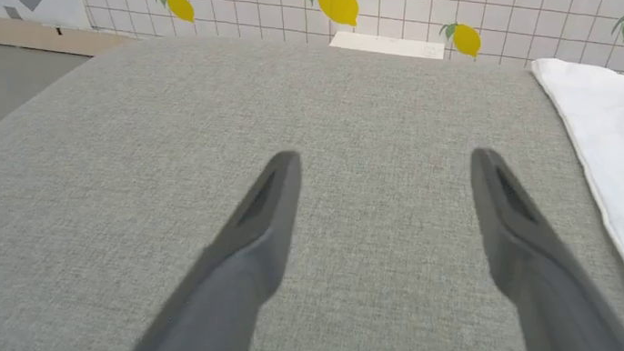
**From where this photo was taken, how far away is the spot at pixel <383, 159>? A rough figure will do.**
about 26 centimetres

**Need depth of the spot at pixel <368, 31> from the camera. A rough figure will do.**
about 88 centimetres

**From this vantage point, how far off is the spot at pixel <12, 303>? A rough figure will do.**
about 20 centimetres

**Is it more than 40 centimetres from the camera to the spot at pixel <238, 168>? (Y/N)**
N

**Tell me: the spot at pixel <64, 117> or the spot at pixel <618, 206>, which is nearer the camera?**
the spot at pixel <618, 206>

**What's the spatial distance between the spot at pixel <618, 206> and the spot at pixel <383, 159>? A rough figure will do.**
about 13 centimetres

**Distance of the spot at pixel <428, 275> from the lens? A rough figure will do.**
about 20 centimetres

